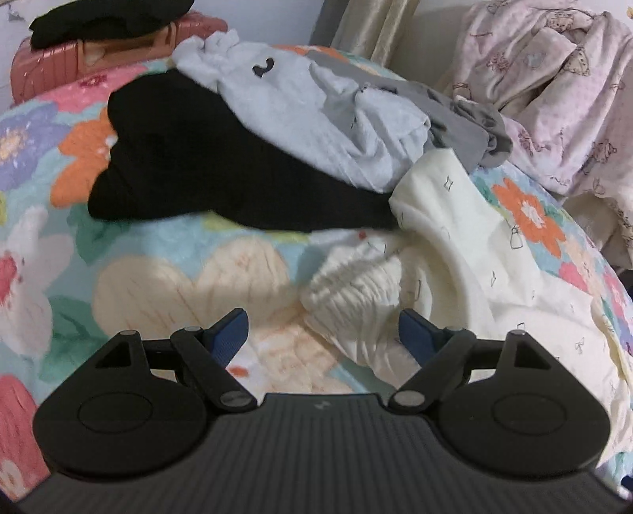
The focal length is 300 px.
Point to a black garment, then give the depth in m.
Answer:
(206, 166), 0.215 m

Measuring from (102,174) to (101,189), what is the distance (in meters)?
0.02

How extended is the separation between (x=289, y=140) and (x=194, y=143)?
0.09 metres

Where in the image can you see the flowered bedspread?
(166, 276)

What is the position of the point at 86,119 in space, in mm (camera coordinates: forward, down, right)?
(221, -137, -252)

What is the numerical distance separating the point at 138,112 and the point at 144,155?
0.220 feet

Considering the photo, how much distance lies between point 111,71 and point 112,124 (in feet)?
0.53

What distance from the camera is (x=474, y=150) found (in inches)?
16.34

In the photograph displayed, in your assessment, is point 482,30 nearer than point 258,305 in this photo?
No

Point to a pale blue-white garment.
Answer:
(316, 115)

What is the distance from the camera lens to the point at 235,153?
232mm

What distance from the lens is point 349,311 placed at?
172mm

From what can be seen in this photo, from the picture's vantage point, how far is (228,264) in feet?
0.61

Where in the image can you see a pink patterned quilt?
[554, 79]

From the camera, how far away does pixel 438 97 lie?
1.659 ft

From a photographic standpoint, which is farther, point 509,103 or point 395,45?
point 395,45

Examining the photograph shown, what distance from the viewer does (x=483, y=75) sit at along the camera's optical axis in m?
0.65

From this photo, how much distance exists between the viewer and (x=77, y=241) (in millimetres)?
154

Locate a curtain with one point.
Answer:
(376, 23)

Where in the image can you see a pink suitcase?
(59, 59)

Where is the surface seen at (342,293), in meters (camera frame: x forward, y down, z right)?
(0.177, 0.028, 0.013)

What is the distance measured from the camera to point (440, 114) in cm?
40.3

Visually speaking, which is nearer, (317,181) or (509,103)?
(317,181)
